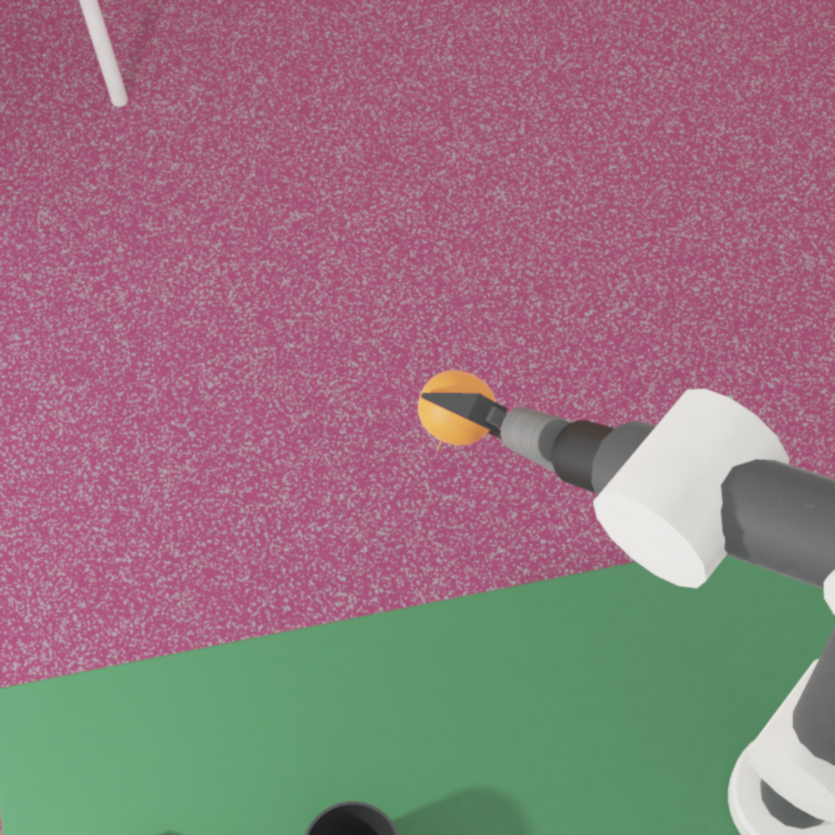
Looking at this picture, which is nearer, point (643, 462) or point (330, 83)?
point (643, 462)

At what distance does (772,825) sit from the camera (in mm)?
1565

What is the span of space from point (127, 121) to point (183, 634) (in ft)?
3.217

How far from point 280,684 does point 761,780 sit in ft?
1.552

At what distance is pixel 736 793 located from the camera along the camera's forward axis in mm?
1581

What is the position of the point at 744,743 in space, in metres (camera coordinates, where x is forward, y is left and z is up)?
(1.638, -0.315, -0.314)

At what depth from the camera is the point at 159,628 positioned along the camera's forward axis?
101.00 inches

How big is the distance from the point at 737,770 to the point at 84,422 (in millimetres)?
1454

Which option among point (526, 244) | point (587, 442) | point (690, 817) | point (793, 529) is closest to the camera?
point (793, 529)

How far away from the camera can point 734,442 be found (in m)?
1.141

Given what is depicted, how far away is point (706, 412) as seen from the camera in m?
1.155

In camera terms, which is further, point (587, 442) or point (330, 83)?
point (330, 83)

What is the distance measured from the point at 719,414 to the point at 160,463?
1.664 m

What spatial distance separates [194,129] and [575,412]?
86.9 cm

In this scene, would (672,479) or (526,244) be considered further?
(526,244)

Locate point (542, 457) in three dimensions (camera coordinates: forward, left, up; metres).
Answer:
(1.285, -0.094, -0.031)

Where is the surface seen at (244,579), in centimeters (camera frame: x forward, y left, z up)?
(259.7, 26.5, -24.7)

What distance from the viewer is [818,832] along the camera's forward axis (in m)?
1.560

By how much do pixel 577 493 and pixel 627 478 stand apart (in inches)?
59.02

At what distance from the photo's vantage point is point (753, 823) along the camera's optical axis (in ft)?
5.141

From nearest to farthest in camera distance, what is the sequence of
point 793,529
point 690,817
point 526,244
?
point 793,529
point 690,817
point 526,244

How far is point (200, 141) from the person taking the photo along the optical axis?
298.8 cm

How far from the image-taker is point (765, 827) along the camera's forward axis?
1565mm
